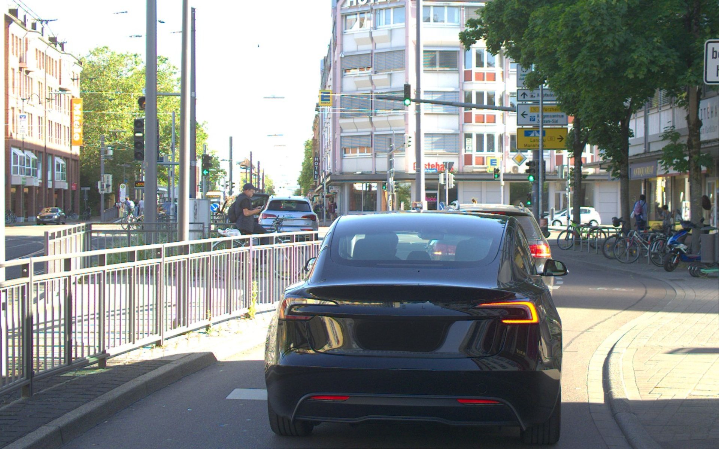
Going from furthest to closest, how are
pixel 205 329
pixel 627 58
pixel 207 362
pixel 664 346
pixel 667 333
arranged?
pixel 627 58 > pixel 667 333 > pixel 664 346 > pixel 205 329 > pixel 207 362

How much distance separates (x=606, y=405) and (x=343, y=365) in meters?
3.28

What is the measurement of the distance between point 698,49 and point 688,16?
1.23m

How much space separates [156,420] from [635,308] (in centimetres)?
1075

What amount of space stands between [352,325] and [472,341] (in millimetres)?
683

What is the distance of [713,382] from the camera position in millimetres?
10725

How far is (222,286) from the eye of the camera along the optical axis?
13.2 metres

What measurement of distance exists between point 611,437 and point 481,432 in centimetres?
168

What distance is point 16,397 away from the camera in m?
8.50

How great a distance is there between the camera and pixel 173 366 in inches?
426

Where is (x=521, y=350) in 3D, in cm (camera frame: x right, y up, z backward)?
(93, -73, -727)

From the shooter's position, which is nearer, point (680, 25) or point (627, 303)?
point (627, 303)

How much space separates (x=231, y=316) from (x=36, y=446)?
6.16 meters

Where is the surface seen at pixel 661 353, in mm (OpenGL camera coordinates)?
(3074, -1338, -12974)

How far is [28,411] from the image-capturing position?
835cm

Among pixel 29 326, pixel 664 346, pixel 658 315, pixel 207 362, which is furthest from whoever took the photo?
pixel 658 315

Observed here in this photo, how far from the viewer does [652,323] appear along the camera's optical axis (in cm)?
1597

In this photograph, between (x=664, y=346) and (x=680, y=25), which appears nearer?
(x=664, y=346)

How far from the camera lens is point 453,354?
7.23 metres

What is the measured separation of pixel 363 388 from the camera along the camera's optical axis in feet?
24.1

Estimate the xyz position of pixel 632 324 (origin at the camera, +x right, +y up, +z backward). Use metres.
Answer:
(3.42, -1.29, -15.93)

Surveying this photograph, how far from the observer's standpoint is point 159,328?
1142 cm
